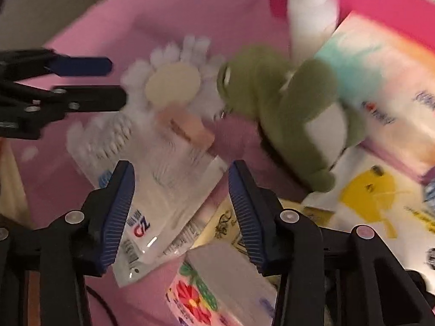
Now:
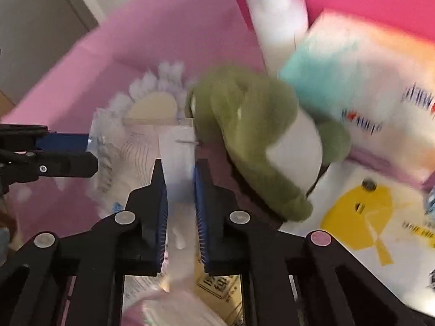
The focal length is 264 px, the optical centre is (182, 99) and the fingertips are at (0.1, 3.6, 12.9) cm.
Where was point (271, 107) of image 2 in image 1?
[316, 87]
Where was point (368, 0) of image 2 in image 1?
[393, 10]
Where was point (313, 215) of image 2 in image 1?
[335, 188]
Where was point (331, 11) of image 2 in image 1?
[359, 14]
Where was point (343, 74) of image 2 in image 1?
[366, 70]
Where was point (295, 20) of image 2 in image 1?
[328, 16]
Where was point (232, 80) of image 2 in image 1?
[274, 59]
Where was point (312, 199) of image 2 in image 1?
[334, 174]
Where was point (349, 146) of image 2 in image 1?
[364, 134]
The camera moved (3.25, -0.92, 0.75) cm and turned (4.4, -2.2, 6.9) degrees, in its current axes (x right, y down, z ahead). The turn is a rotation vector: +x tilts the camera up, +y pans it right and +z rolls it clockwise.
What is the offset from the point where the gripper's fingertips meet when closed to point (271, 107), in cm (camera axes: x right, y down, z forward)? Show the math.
Same point in image 1: (316, 87)
Lens distortion: too large to triangulate
Depth by eye ≈ 11.0 cm
Right of the camera ≈ 3.9 cm
Down from the camera ≈ 0.4 cm
Offset = (right, down, depth) − fingertips = (3.9, 0.4, 11.0) − (0.1, 3.6, 12.9) = (3.8, -3.2, -1.9) cm
Between the fingers? no
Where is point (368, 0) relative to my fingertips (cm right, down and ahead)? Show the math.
Same point in image 1: (393, 10)
Lens distortion: too large to triangulate
Depth by eye ≈ 14.6 cm
Right of the camera ≈ 13.5 cm
Down from the camera ≈ -7.2 cm
Offset = (right, down, depth) − fingertips = (13.5, -7.2, 14.6) − (0.1, 3.6, 12.9) = (13.4, -10.8, 1.7) cm
Between the fingers? no
